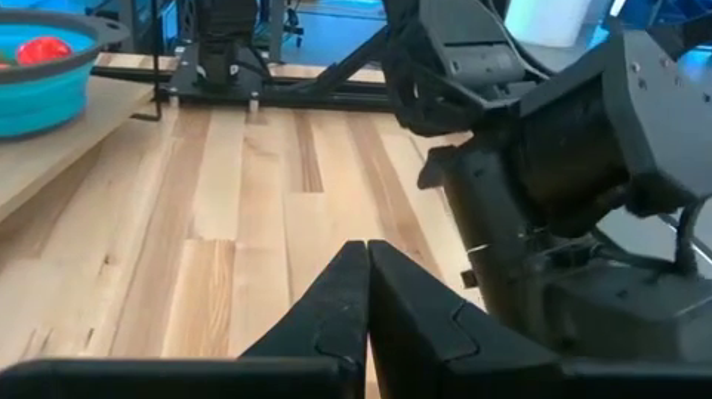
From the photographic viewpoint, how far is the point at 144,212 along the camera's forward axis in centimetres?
43.7

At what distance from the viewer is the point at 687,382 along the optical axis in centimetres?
3.6

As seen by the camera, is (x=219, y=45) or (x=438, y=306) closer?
(x=438, y=306)

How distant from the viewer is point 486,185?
0.245 meters

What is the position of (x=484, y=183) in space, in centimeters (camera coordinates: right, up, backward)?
(6.4, 0.8, -24.6)

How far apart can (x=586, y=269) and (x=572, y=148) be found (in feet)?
0.198

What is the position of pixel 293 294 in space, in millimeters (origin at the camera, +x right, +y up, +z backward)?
(-49, -75, -378)

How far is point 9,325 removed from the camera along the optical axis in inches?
12.39

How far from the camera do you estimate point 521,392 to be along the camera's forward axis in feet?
0.138

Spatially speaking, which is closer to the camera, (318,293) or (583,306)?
(318,293)

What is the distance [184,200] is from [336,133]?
0.235 metres

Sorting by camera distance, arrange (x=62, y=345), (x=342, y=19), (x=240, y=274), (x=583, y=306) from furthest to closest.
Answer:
(x=342, y=19) > (x=240, y=274) > (x=62, y=345) > (x=583, y=306)

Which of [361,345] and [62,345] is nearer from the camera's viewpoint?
[361,345]

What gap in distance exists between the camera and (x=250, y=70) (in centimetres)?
64.5

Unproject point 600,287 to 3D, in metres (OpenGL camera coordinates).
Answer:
(0.105, -0.038, -0.214)

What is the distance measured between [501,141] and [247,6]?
432 mm

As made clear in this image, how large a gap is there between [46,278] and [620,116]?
0.387 m

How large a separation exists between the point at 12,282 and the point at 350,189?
1.028 feet

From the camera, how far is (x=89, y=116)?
0.480m

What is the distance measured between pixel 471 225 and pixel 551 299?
0.052 m

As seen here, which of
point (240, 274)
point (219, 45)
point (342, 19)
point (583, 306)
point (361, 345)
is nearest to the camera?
point (361, 345)

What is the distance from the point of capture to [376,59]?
0.649m

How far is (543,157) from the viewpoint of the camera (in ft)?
0.715
